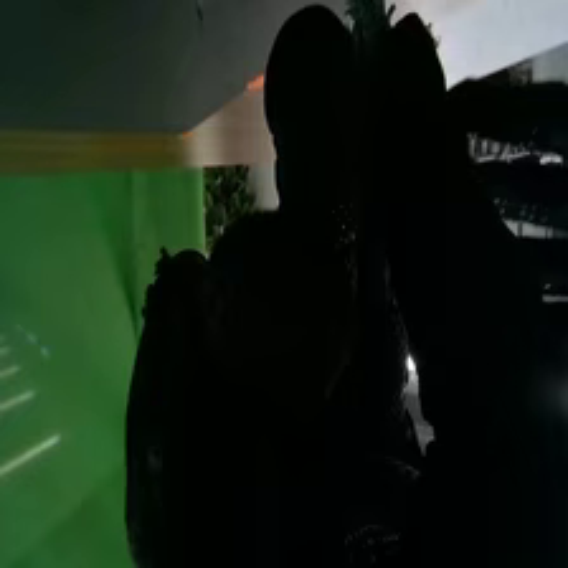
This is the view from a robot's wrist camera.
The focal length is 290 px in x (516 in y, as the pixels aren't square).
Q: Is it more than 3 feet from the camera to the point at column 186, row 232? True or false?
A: true
